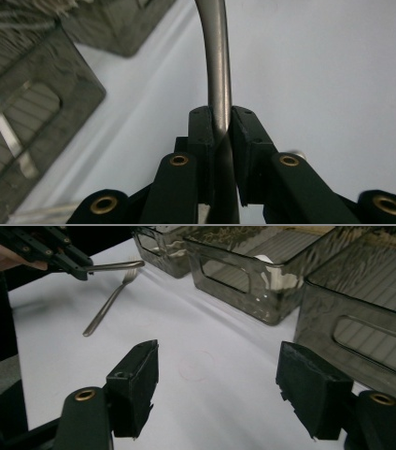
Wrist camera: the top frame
[INFO] foreground pick, the point at (240,137) vs the point at (350,22): the point at (240,137)
[INFO] depth to the curved steel handle at (217,65): 9.8 cm
[INFO] Euclidean the point at (350,22)–the curved steel handle at (217,65): 21.0 cm
[INFO] sensor-to-point at (374,22) distance: 22.4 cm
[INFO] distance from camera to the point at (261,45): 22.0 cm
[INFO] the point at (328,173) distance from the point at (240,137): 11.2 cm
